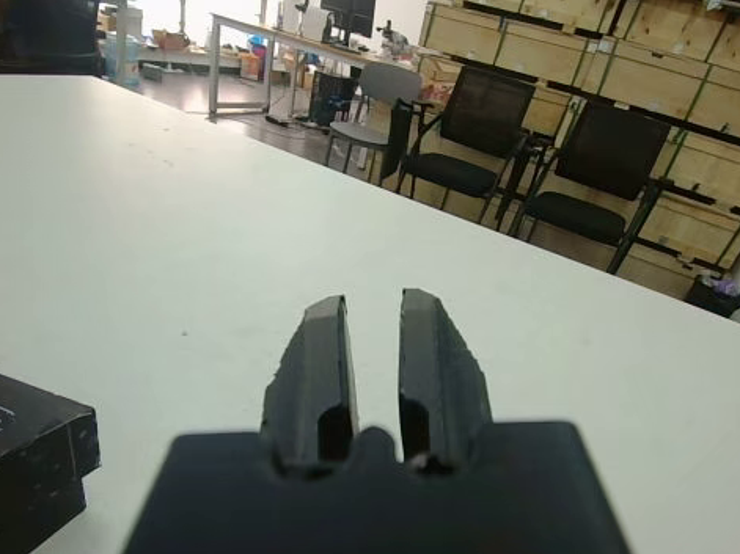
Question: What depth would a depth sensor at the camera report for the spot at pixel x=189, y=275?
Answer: Depth: 0.362m.

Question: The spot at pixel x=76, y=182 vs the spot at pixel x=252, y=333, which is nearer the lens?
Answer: Should be the spot at pixel x=252, y=333.

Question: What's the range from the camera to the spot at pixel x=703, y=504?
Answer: The depth is 0.254m.

